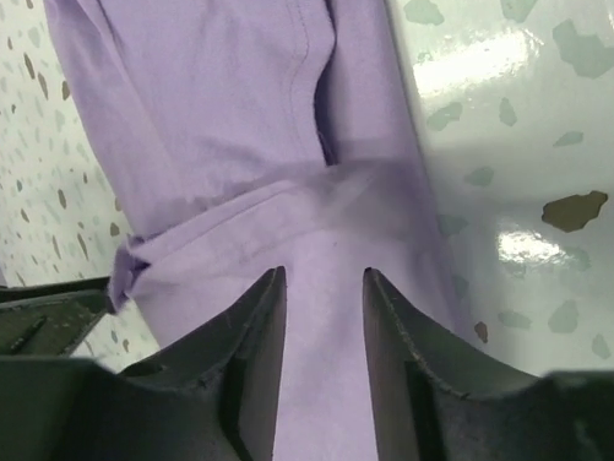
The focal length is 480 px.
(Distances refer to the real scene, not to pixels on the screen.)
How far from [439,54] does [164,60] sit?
6.09 inches

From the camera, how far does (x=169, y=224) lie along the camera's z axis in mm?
296

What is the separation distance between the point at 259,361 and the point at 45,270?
532mm

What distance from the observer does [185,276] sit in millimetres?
283

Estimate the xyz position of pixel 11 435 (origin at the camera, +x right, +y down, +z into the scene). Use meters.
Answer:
(-0.019, 0.013, 0.032)

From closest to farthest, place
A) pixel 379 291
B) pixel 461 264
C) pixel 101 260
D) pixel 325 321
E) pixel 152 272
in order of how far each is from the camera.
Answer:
1. pixel 379 291
2. pixel 461 264
3. pixel 325 321
4. pixel 152 272
5. pixel 101 260

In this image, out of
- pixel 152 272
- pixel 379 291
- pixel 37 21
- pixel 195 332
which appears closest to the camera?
pixel 195 332

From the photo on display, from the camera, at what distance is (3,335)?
0.280 meters

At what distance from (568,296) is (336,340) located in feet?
0.353

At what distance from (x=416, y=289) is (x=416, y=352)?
105 millimetres

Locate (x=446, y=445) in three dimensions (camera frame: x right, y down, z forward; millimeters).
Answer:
(16, 24, 54)

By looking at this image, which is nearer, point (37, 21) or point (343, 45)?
point (343, 45)

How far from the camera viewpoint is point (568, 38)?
127mm

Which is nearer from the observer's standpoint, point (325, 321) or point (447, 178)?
point (447, 178)

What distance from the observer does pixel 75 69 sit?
0.303 m

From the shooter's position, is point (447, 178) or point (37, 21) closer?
point (447, 178)

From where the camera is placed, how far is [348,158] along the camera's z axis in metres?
0.190

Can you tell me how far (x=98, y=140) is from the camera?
12.50 inches

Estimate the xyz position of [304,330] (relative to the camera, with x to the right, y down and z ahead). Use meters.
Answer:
(-0.001, 0.049, 0.237)

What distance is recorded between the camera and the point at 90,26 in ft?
0.937

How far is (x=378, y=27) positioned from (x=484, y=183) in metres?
0.064

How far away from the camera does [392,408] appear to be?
0.076 m

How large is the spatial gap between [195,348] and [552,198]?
4.55 inches
